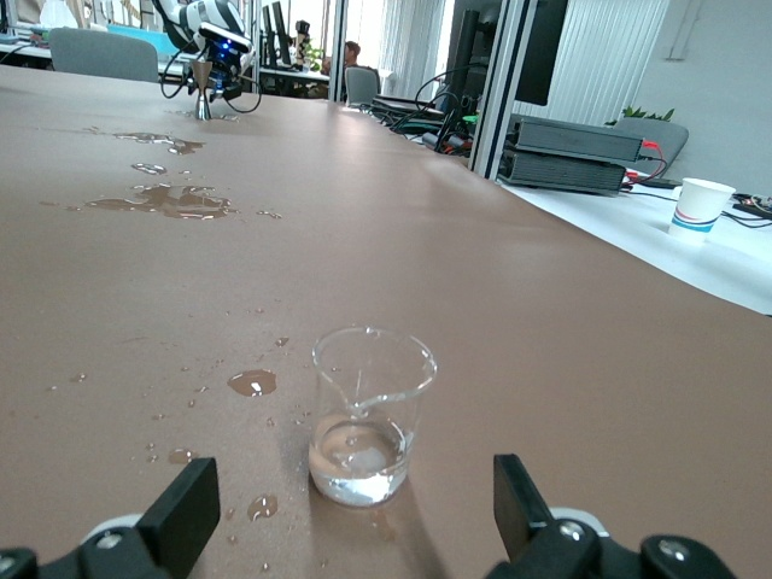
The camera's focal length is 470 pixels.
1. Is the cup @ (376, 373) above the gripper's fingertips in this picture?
Yes.
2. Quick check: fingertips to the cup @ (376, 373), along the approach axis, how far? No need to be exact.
Estimated 11 cm.
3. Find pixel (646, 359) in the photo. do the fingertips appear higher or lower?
In the photo, the fingertips appear lower than pixel (646, 359).
